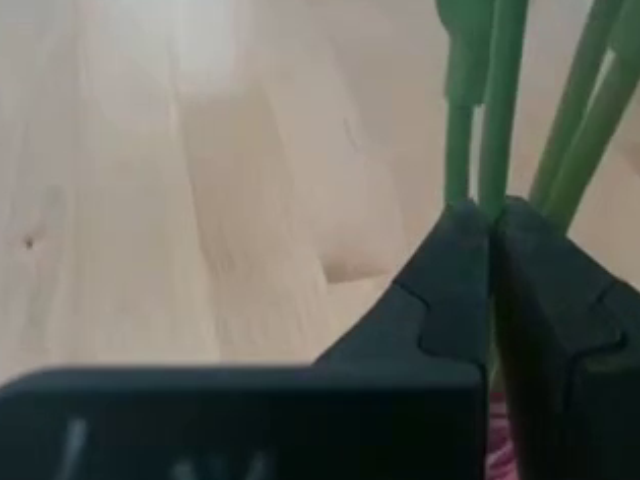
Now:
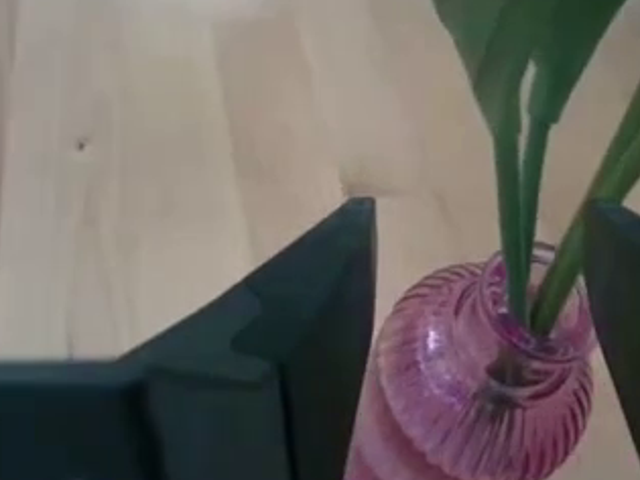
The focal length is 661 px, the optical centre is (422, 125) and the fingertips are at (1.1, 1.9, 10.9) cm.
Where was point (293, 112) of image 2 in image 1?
[267, 193]
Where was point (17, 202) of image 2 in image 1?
out of view
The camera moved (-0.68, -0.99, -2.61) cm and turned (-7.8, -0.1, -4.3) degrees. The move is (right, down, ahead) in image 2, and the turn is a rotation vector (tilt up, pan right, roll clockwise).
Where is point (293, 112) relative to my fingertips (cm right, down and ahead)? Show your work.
Match in image 1: (267, 193)
Lens distortion: small
Without the rotation = (267, 193) rotated by (7.8, 0.1, 4.3) degrees = (267, 91)
Parallax in x = 267 − 293 = -26 px
Pixels from centre = 267 − 422 = -155 px
Depth = (focal length × move right − pixels from centre × move ahead) / parallax = (661 × (-0.68) − (-155) × (-2.61)) / (-26) = (-449.48 − 404.55) / (-26) = -854.03 / (-26) = 32.8 cm
Right of the camera = (x − centre x) × depth / focal length = (293 − 422) × 32.8 / 661 = -6.4 cm
Down from the camera = (y − centre y) × depth / focal length = (112 − 125) × 32.8 / 661 = -0.6 cm
From the fingertips = (right, down, depth) − fingertips = (-6.4, -0.6, 32.8) − (1.1, 1.9, 10.9) = (-7.5, -2.5, 21.9) cm
Would the fingertips close on that exact spot? no
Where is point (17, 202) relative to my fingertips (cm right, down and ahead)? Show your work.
Match in image 1: out of view, so can't triangulate
Estimated depth ≈ 26.6 cm
Right of the camera ≈ -16.5 cm
Down from the camera ≈ 3.1 cm
From the fingertips = (right, down, depth) − fingertips = (-16.5, 3.1, 26.6) − (1.1, 1.9, 10.9) = (-17.6, 1.2, 15.7) cm
Would the fingertips close on that exact spot? no
